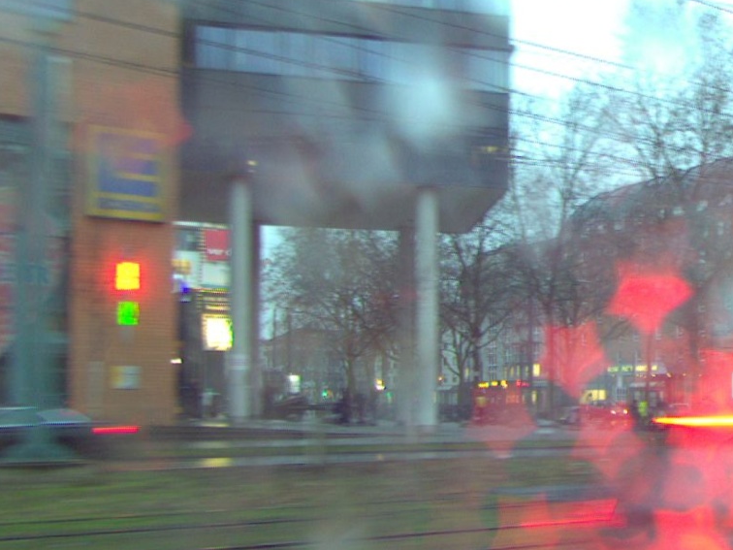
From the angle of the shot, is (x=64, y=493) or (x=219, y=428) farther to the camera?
(x=219, y=428)

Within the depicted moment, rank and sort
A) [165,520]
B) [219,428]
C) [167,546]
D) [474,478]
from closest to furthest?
[167,546], [165,520], [474,478], [219,428]

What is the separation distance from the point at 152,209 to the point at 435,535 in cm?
2714

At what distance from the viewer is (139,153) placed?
3589 centimetres

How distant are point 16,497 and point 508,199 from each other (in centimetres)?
4171

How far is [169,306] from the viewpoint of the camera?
35.9m

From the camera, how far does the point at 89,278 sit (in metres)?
28.4

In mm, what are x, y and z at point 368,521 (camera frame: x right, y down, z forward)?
(42, 2883, 11659)

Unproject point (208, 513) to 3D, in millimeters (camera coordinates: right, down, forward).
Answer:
(-1941, 2908, 12472)

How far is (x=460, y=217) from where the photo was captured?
49097 mm

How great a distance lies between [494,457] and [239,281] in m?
21.9

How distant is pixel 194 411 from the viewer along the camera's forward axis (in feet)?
128

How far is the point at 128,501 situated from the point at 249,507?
2.19 metres

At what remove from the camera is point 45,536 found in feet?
36.6

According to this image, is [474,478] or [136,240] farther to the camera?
[136,240]

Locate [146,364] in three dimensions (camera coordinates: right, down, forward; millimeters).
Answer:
(-7434, 3082, 35464)

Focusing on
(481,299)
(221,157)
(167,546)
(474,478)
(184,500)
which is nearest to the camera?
(167,546)

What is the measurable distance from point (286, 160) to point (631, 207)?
14.2 metres

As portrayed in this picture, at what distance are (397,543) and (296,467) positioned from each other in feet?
25.5

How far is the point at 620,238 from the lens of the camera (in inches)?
1672

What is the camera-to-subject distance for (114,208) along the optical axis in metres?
35.4

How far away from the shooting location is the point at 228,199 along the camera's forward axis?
131 feet

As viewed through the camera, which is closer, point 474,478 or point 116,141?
point 474,478
